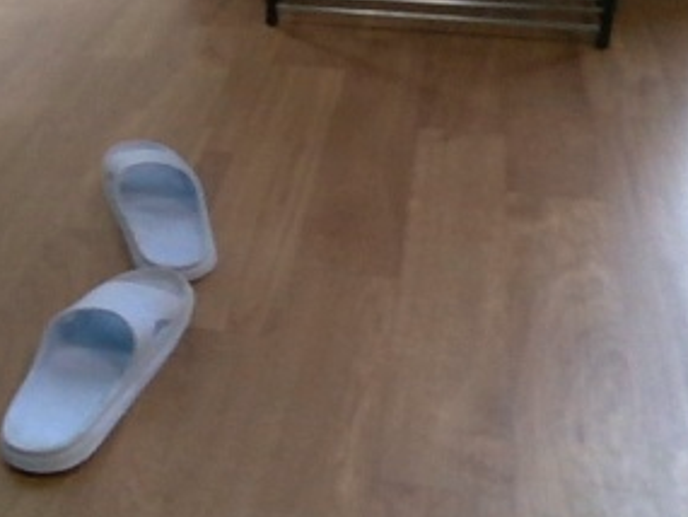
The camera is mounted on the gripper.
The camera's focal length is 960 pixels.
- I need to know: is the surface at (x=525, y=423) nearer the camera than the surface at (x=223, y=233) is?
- Yes.
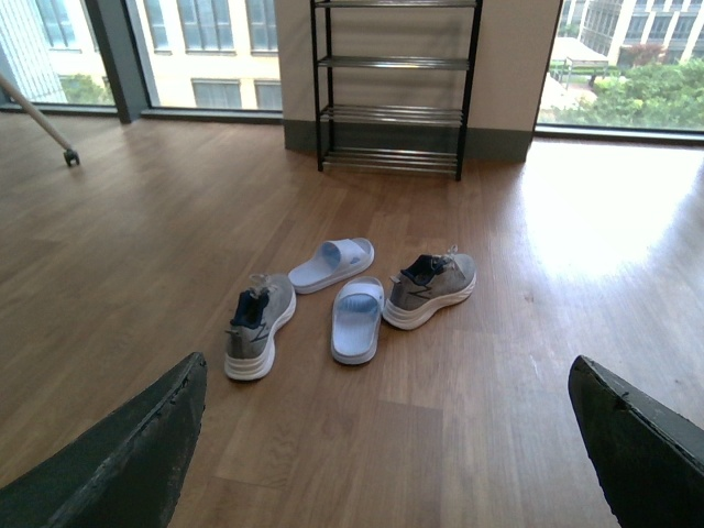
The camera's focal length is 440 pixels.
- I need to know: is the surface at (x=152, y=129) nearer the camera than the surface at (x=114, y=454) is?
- No.
